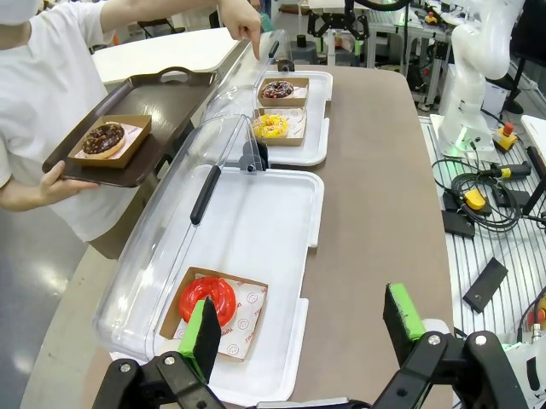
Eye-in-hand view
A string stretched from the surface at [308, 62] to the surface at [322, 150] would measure 84.8 in.
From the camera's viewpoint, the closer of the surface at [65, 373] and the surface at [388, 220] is the surface at [388, 220].
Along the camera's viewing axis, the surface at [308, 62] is 98.0 in out.
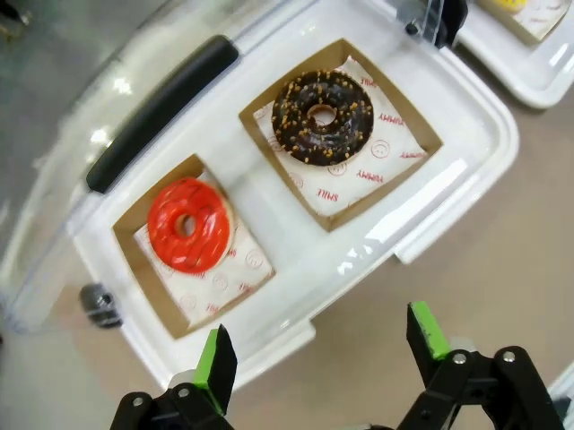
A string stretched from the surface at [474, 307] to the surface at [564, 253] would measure 5.0 in.
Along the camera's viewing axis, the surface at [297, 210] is 12.1 in out.
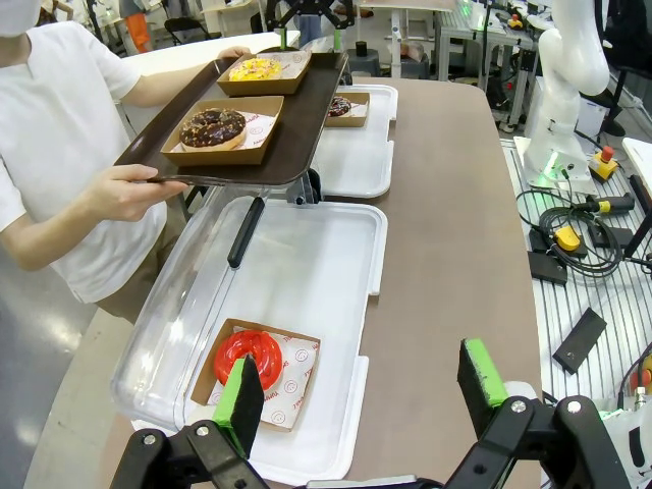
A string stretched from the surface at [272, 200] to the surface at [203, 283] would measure 8.0 in.
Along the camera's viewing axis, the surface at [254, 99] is 20.6 in out.
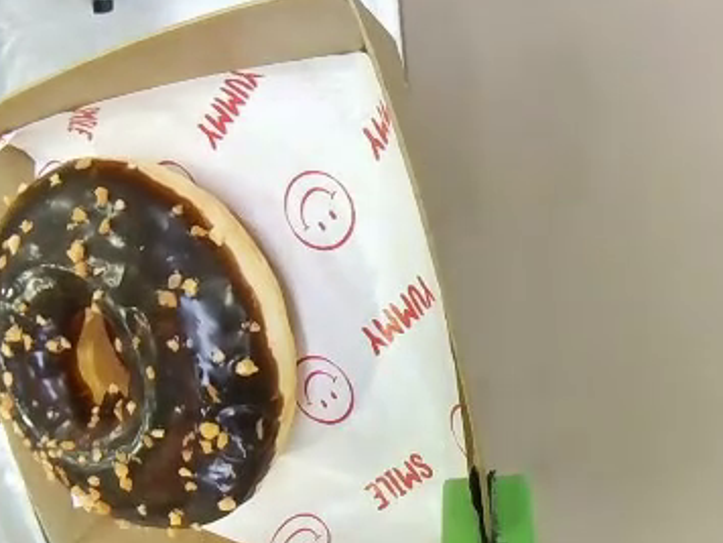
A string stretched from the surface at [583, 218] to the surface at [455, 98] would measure 3.9 in.
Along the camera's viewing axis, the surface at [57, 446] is 6.6 in out.
